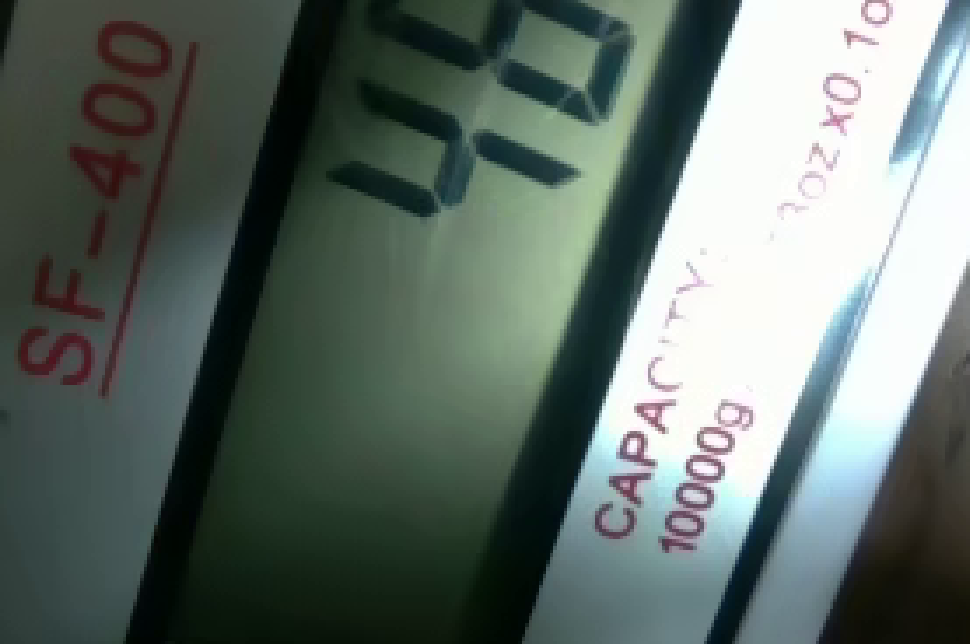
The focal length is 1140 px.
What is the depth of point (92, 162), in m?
0.069
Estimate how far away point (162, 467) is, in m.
0.073
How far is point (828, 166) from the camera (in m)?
0.074
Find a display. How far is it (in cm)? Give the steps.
Location: (513, 5)
Edges: (275, 246), (567, 333)
Size in pixels = √((567 - 275)² + (333 - 246)²) = 305 px
Actual size ≈ 1.9 cm
Distance = focal length × actual size / size in pixels = 1140 × 1.9 / 305 = 7.1 cm
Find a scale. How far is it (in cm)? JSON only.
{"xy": [253, 145], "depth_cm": 7.0}
